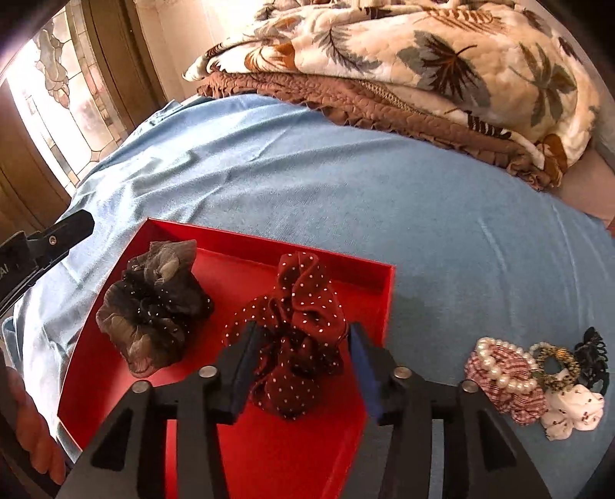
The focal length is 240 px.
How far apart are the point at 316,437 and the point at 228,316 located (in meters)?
0.109

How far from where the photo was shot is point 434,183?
0.244 meters

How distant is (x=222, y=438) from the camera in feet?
0.402

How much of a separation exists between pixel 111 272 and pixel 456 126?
475mm

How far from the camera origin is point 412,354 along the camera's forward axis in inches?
5.91

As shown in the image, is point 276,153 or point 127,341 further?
point 276,153

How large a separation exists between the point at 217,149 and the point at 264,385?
33.6 cm

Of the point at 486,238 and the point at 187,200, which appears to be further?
the point at 187,200

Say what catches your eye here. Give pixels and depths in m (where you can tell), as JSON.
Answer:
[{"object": "brown-black scrunchie", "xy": [154, 307], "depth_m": 0.138}, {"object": "red tray", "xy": [388, 292], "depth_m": 0.141}, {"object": "dark red polka-dot scrunchie", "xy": [300, 330], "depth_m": 0.121}, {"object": "folded leaf-print blanket", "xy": [423, 61]}]

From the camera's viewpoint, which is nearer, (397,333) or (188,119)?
(397,333)

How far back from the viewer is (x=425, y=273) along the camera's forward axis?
0.183m

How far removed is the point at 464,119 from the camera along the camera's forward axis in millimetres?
244

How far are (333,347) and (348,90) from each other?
1.252 ft

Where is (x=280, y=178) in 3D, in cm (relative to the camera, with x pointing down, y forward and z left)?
(-10.0, 26.1, 2.6)

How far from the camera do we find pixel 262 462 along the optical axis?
113 millimetres

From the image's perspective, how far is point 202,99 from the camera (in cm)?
41.3

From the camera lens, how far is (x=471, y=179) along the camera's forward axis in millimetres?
248

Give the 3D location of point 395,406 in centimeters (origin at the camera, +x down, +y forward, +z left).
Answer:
(4.7, 6.4, -3.1)
